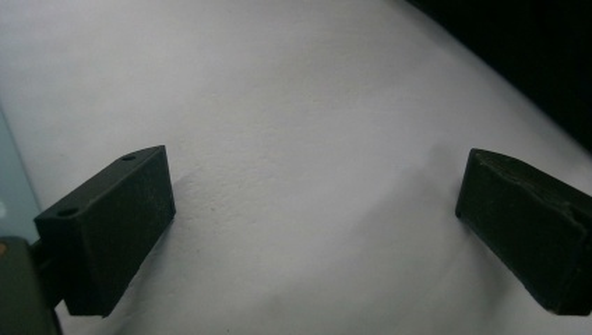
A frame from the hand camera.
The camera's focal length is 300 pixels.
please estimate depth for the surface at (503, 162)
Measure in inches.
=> 2.9in or so.
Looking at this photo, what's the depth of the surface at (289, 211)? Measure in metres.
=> It's about 0.097m away.
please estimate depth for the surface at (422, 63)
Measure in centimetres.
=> The surface at (422, 63) sits about 12.4cm away.
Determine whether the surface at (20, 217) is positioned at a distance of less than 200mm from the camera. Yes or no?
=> yes
